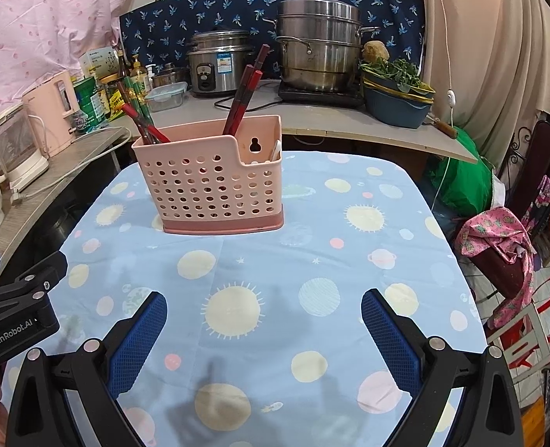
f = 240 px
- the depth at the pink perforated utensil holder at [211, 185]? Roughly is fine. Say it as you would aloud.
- two hundred eighty-seven millimetres
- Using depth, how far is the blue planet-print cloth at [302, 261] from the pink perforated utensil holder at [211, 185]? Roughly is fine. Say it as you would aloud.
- one hundred forty-eight millimetres
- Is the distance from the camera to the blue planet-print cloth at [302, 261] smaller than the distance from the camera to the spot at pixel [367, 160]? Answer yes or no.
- yes
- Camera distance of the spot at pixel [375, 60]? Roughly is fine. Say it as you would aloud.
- six hundred sixty-four millimetres
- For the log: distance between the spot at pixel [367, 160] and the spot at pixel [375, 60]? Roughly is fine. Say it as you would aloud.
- four hundred ninety-four millimetres
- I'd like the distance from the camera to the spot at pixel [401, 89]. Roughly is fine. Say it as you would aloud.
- four hundred ninety-three millimetres
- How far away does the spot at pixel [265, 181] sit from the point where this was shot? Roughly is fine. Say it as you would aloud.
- two hundred ninety-four millimetres
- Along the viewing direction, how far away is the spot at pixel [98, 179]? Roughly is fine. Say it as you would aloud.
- six hundred five millimetres
